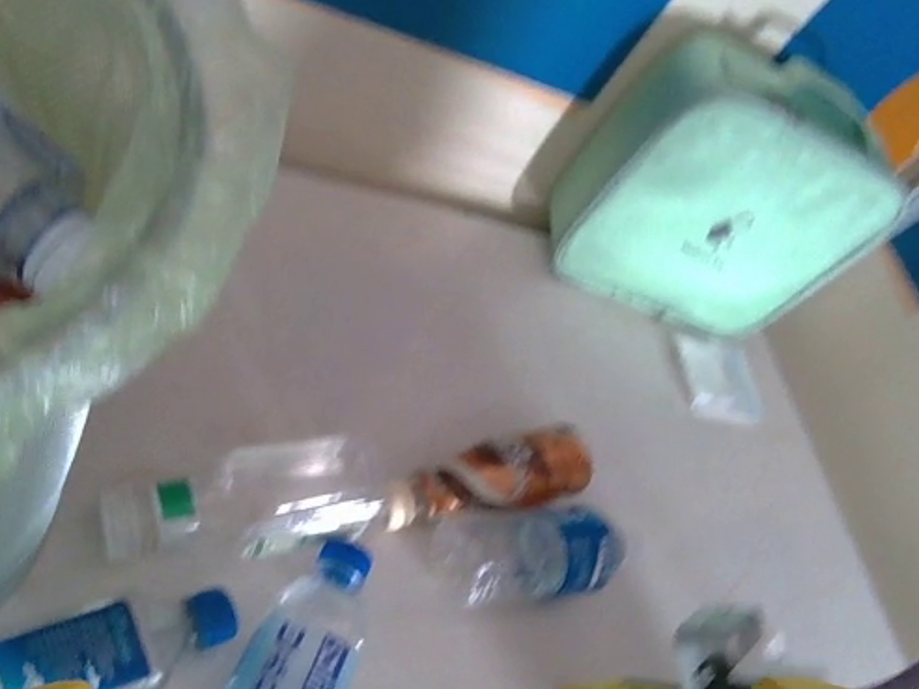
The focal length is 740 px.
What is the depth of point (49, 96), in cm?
25.3
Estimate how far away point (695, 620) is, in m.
0.292
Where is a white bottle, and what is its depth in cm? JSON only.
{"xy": [542, 553], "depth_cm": 48.6}
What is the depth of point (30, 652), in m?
0.333
